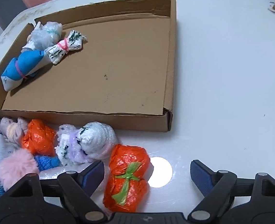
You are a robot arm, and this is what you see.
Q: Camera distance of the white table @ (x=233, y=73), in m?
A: That's 0.224m.
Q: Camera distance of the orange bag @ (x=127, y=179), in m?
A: That's 0.148m.
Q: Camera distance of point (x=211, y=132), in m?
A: That's 0.196m.
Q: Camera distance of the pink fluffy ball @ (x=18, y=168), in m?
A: That's 0.150m.
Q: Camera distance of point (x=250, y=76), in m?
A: That's 0.217m.
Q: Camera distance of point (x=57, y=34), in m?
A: That's 0.271m.
